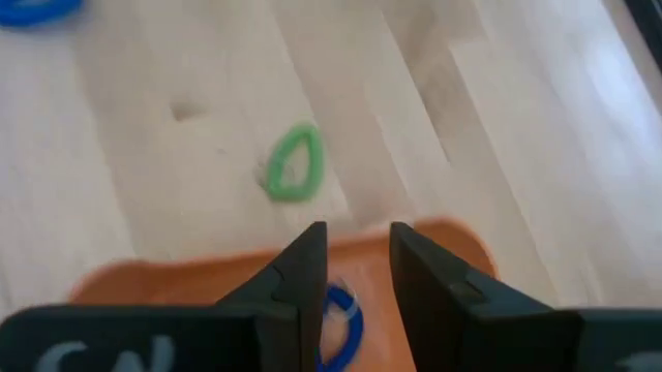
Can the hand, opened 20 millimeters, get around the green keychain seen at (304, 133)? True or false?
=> False
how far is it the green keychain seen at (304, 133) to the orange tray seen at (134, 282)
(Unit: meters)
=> 0.144
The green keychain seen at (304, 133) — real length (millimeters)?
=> 55
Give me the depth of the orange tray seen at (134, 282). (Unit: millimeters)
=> 170
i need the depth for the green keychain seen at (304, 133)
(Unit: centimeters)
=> 25.0
